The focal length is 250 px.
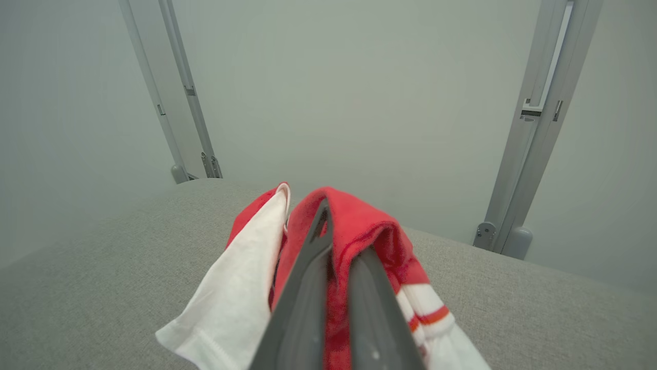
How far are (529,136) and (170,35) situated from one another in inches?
41.39

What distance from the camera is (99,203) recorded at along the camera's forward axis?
74.4 cm

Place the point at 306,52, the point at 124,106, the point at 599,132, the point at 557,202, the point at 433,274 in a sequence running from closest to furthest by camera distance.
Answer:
the point at 433,274, the point at 599,132, the point at 557,202, the point at 306,52, the point at 124,106

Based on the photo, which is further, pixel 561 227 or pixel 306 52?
pixel 306 52

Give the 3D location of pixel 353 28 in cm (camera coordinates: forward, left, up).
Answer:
(53.3, -5.4, 32.8)

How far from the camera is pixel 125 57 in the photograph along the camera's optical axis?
73.1 cm

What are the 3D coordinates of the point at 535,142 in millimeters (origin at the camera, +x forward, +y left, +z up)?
(457, -380, 76)

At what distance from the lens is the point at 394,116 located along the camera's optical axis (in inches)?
22.36

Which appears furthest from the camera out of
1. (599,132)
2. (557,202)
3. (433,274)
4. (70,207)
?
(70,207)

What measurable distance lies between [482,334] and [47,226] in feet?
3.257

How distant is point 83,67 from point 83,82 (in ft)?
0.134

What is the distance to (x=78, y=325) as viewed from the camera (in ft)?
0.795

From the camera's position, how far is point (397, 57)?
51.3cm

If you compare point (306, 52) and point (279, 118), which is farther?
point (279, 118)

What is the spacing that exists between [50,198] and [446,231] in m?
1.036

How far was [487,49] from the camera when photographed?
1.416ft

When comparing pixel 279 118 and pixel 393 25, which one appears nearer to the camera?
pixel 393 25

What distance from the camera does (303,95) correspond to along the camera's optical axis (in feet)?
2.203

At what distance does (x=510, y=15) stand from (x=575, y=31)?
9.7 cm

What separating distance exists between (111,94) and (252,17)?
0.475m

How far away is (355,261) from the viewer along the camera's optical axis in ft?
0.247

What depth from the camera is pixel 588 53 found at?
1.214ft

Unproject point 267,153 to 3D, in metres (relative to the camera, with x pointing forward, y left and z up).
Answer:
(0.848, 0.205, 0.098)
